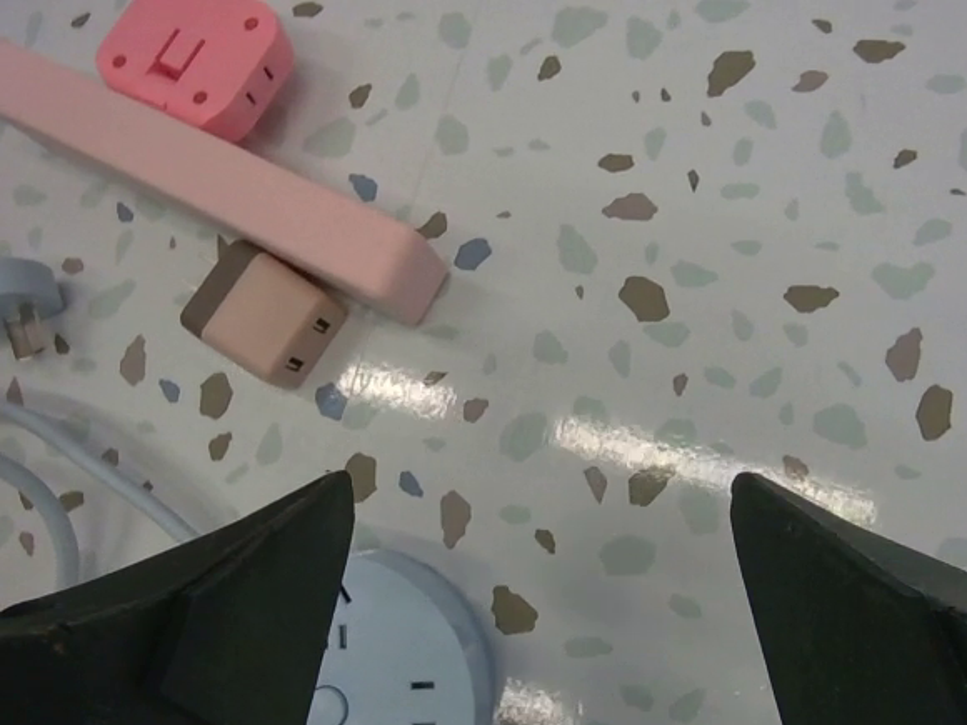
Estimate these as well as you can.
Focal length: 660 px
so is the pink plug adapter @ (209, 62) within 15 cm of the fingertips in a straight line or what?
Answer:
no
Is the metal prong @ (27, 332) past the 20 cm mark from the gripper's fingertips when measured in a straight line?
Answer:
yes
